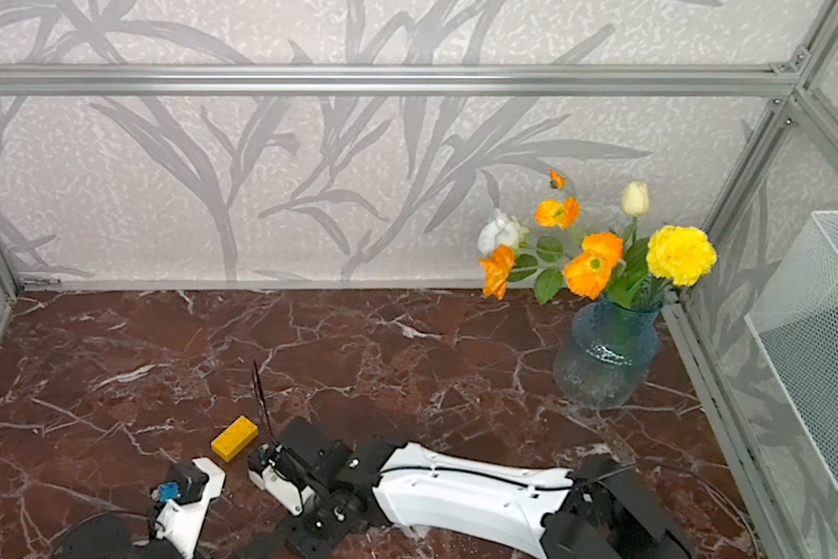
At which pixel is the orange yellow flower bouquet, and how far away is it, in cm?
(632, 267), 88.4 cm
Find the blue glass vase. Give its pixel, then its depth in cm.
(610, 352), 99.0 cm
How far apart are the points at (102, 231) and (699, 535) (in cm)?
100.6
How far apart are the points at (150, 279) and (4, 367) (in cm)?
28.8
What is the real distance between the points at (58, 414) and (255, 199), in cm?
45.4
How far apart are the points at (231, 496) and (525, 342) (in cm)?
54.0
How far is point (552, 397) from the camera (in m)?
1.09
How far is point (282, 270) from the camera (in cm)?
125.5
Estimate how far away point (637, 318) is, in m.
0.98
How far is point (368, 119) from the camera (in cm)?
103.5
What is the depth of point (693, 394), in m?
1.10
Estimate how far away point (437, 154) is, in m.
1.08
